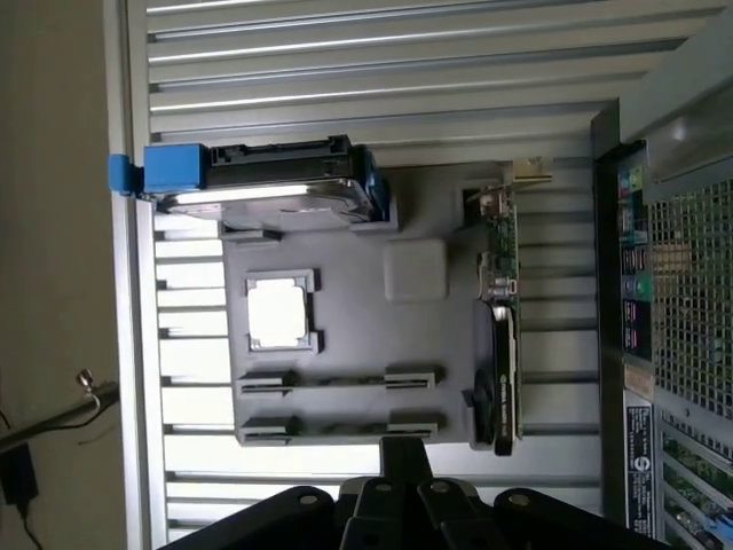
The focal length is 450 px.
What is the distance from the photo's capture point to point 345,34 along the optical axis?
346mm

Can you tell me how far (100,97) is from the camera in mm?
1336

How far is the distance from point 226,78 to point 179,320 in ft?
0.652

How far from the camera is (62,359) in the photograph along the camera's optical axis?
1.374 meters

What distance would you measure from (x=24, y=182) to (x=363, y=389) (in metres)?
1.532

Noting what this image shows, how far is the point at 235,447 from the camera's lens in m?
0.364

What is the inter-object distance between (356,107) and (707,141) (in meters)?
0.228

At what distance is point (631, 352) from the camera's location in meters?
0.301

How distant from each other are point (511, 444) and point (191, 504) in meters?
0.269

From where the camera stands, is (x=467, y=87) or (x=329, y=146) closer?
(x=329, y=146)

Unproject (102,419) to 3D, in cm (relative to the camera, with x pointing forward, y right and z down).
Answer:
(138.4, -81.6, 43.3)

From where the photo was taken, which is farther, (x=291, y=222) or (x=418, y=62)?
(x=418, y=62)

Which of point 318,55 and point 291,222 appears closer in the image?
point 291,222

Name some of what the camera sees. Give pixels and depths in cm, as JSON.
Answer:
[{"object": "grey plastic tray", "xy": [355, 332], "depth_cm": 34.1}]

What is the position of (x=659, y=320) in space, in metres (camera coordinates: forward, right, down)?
(0.267, 0.175, 0.024)

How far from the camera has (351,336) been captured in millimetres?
342

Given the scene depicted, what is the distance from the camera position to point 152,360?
1.212 feet

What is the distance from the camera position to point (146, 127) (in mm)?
365
